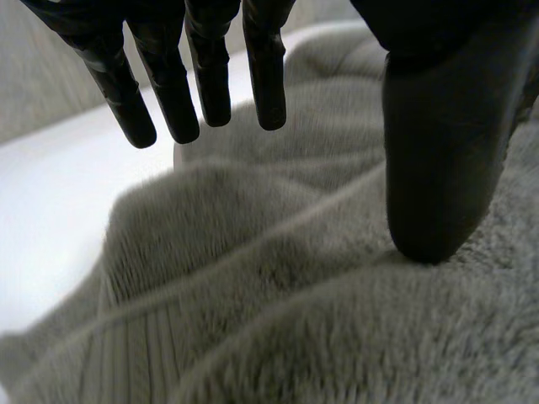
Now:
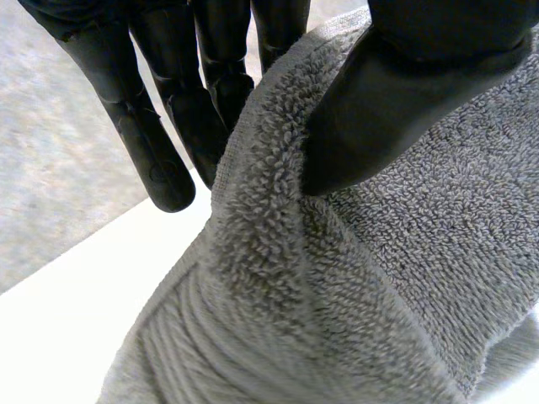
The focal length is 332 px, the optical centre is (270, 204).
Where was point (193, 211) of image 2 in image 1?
[103, 137]
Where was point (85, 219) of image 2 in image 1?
out of view
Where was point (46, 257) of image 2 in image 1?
out of view
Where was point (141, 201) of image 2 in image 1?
[46, 126]
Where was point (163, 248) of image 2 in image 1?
[56, 171]
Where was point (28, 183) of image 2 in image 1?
out of view
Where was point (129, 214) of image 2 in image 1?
[28, 138]
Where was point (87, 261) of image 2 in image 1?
out of view
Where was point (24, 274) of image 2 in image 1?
out of view
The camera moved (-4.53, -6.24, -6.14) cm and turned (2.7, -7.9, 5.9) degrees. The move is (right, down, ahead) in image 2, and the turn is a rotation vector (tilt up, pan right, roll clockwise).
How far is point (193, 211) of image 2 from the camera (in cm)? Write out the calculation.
Match in image 1: (103, 137)
Lens distortion: small
Without the rotation = (103, 137) rotated by (-2.7, 7.9, -5.9) degrees = (153, 171)
Shift in x = 153 − 193 = -40 px
Pixels from centre = 153 − 270 = -117 px
Depth = (focal length × move right − pixels from centre × move ahead) / shift = (332 × (-4.53) − (-117) × (-6.14)) / (-40) = (-1503.96 − 718.38) / (-40) = -2222.34 / (-40) = 55.6 cm
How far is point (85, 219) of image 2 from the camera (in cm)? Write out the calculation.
Match in image 1: out of view, so can't triangulate
Estimated depth ≈ 60.1 cm
